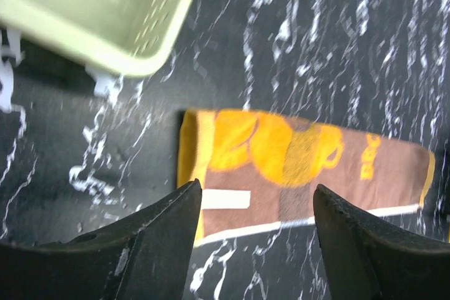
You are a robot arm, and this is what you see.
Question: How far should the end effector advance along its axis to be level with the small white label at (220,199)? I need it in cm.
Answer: Around 4.5 centimeters forward.

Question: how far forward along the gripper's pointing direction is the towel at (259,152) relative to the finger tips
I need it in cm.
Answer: It's 9.4 centimeters.

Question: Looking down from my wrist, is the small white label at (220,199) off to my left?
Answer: Yes.

